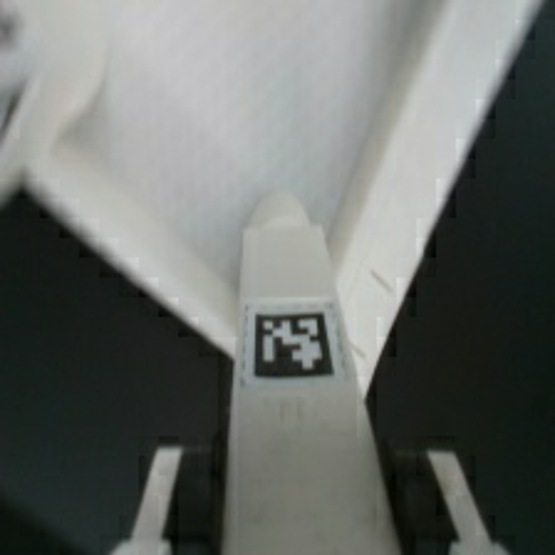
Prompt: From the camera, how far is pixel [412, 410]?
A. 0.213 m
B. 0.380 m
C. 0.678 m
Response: A

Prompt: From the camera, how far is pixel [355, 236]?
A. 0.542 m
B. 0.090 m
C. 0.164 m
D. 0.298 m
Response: C

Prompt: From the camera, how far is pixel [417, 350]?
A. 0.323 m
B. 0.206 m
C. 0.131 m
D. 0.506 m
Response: B

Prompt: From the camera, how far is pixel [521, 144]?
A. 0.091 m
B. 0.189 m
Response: B

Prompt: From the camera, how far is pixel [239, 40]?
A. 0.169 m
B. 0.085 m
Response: A

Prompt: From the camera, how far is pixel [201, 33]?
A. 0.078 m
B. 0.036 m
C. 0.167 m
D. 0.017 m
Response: C

